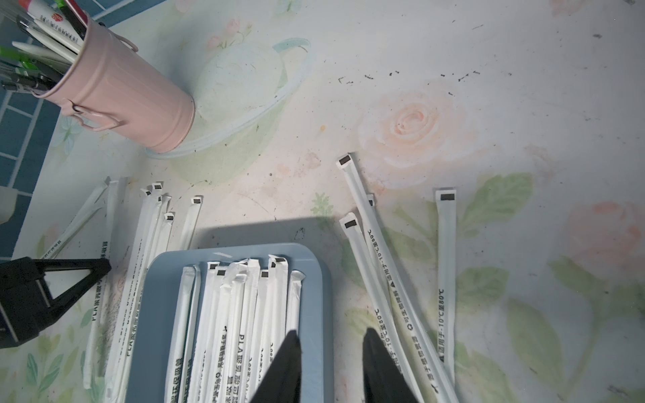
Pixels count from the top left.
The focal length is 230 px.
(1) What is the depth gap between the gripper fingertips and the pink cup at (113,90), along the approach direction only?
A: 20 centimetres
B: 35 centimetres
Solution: A
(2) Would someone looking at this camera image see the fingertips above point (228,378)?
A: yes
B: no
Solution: A
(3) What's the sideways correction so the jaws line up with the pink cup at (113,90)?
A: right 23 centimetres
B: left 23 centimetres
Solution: B
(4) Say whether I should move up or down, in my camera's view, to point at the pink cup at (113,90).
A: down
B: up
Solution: B
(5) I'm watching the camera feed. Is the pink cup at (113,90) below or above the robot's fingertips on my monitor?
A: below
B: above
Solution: B
